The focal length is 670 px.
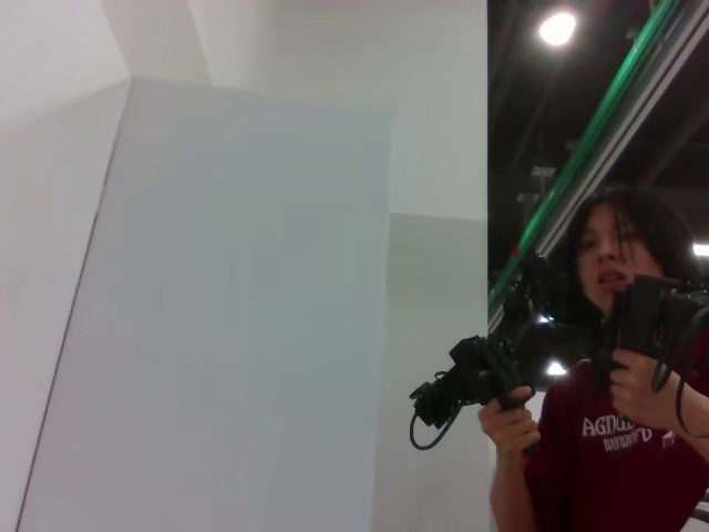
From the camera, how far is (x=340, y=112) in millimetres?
1014

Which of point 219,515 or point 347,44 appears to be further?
point 347,44

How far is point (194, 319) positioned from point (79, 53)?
351 millimetres

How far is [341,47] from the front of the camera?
7.932ft

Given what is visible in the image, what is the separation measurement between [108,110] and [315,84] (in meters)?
1.496

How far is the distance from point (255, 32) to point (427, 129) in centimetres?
65.0

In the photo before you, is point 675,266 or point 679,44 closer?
point 675,266

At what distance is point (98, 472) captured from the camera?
0.758 meters

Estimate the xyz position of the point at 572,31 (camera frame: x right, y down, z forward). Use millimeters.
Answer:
(1404, -1482, 4256)

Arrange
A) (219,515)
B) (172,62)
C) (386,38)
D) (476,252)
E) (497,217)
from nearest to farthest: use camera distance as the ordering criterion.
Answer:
1. (219,515)
2. (172,62)
3. (476,252)
4. (386,38)
5. (497,217)

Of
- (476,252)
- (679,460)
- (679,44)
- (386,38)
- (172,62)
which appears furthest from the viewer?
(679,44)

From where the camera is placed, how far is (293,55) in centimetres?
238.0

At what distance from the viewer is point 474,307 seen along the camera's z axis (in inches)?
79.59

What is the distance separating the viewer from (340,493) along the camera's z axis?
0.788 metres

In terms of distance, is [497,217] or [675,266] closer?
[675,266]

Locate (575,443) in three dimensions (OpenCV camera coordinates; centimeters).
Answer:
(38.1, 29.3, 113.8)

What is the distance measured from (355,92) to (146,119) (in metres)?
1.460

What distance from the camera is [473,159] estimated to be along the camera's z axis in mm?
2244

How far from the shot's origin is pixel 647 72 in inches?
140.59

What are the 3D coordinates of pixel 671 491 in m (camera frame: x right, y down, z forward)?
(0.488, 0.336, 1.026)

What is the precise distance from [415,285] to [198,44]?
3.007 ft

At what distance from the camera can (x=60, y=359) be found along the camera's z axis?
80.0cm

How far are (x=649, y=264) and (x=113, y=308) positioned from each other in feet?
2.702
